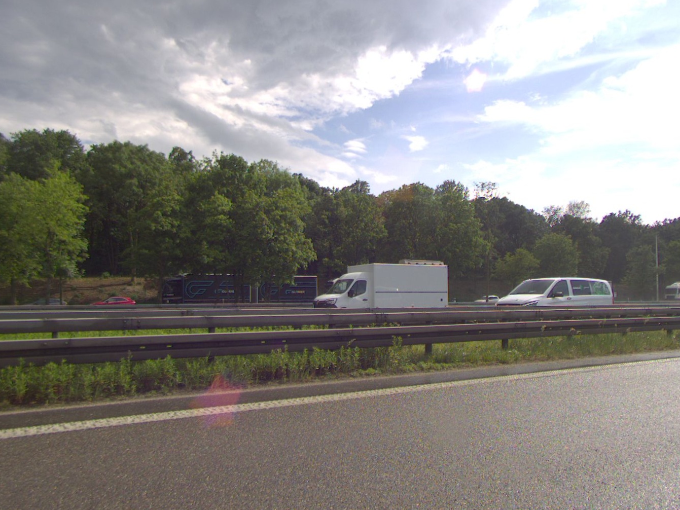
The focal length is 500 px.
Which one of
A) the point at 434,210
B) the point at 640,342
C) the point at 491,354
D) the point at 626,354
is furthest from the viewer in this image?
the point at 434,210

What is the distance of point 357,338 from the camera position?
26.3 ft

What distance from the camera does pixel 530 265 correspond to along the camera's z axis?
59050 millimetres

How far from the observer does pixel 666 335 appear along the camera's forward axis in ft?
39.3

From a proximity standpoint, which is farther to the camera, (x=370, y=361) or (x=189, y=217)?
(x=189, y=217)

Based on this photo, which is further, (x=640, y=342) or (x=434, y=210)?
(x=434, y=210)

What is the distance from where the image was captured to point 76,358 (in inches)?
233

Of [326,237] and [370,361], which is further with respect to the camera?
[326,237]

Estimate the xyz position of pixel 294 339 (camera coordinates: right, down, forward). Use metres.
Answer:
(-0.69, 1.23, 7.52)

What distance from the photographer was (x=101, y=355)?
19.9 feet

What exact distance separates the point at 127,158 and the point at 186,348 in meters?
61.7

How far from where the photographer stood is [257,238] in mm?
36403

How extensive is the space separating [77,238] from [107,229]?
3777cm

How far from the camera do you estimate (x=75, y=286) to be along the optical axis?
60.6 metres

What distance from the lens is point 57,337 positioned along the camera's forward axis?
5.92 m

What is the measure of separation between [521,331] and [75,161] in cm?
7059

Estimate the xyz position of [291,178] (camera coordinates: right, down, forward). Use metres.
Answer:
(-6.73, -10.07, 69.04)

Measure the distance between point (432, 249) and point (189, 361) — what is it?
45.5 meters

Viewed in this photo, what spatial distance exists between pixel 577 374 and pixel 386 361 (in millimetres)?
2900

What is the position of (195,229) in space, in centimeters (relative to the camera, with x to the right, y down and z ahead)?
(-1102, -183, 3797)

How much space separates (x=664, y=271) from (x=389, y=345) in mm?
76469

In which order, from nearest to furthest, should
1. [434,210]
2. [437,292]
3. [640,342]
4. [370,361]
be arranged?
[370,361], [640,342], [437,292], [434,210]

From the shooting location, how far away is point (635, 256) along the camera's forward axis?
6653 cm
